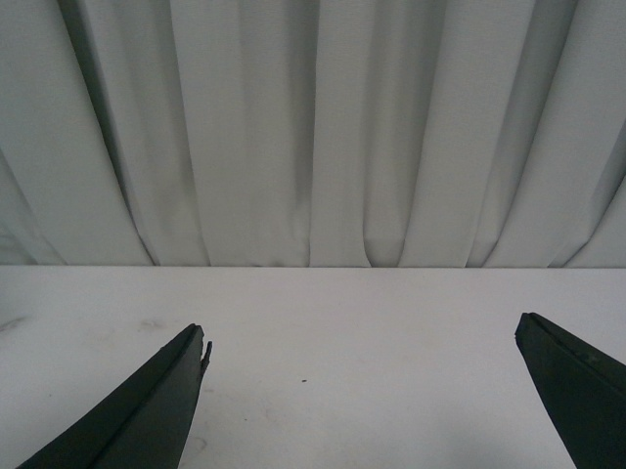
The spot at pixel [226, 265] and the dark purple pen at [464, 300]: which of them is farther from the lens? There isn't a dark purple pen in this view.
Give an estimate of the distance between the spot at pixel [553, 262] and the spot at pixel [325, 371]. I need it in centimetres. 38.2 cm.
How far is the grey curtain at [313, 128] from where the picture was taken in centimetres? 43.8 cm.
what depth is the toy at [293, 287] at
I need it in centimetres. I can't spot any toy.
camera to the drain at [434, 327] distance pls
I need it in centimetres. This image doesn't seem to have a drain in it.
